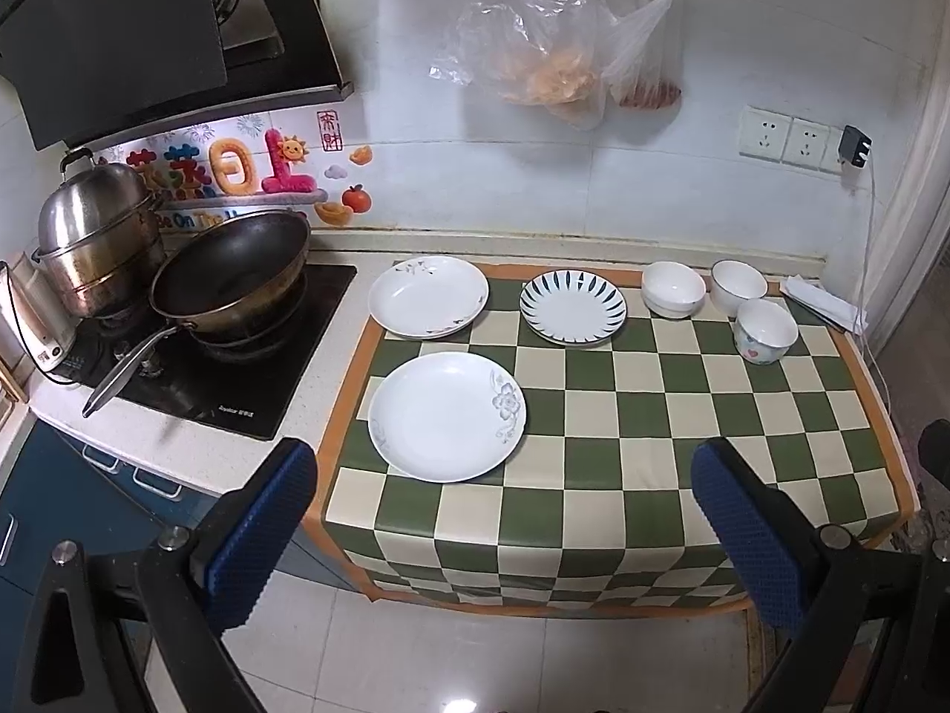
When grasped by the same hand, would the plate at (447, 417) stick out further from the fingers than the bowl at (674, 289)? Yes.
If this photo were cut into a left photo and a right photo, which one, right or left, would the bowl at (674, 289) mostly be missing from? Left.
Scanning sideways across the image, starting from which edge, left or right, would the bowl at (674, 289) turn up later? Left.
